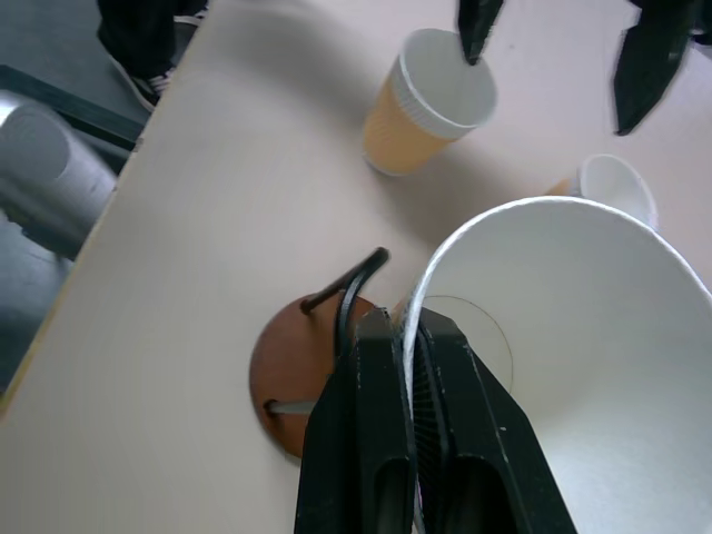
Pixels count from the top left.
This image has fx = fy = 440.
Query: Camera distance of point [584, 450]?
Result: 122 millimeters.
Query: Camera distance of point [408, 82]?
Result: 261 millimeters.
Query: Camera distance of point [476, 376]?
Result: 68 millimeters.
